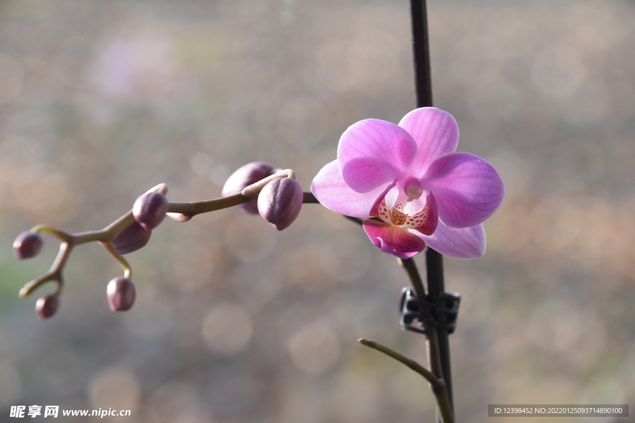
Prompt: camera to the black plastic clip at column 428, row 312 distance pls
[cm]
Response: 28.7

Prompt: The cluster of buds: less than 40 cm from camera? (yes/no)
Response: yes

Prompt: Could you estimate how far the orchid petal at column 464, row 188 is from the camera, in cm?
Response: 25.9

